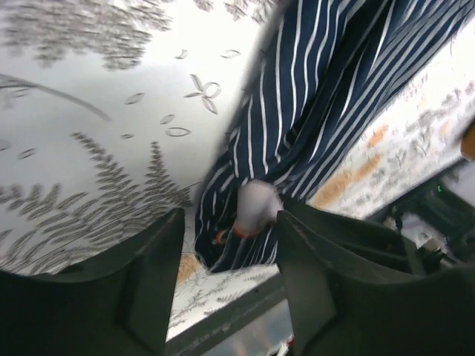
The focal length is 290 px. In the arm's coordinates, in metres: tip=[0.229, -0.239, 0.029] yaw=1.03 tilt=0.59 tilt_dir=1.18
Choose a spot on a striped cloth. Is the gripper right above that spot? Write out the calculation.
Striped cloth: at (342, 55)
Spot straight below the gripper: (228, 215)
Error right in the picture: about 0.056 m
Error up in the picture: about 0.070 m
Picture right, in the arm's axes = (cos(yaw), sin(yaw)) = (cos(1.03), sin(1.03)) = (0.515, 0.857)
Picture up, in the arm's axes = (-sin(yaw), cos(yaw)) = (-0.857, 0.515)
Move = error right * picture right + error up * picture up = 0.056 * (0.515, 0.857) + 0.070 * (-0.857, 0.515) = (-0.031, 0.084) m
Target = tip + move = (0.229, -0.239) + (-0.031, 0.084) = (0.198, -0.155) m
Distance to move = sqrt((-0.031)^2 + 0.084^2) = 0.090 m
Lined up (within 0.02 m)? 0.090 >= 0.02, so no
